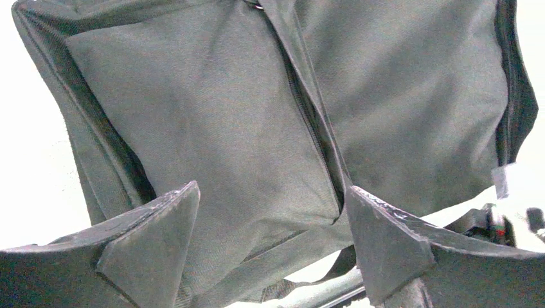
Distance from the claw tips to the zipper at (x=310, y=125) is estimated at 91 mm.
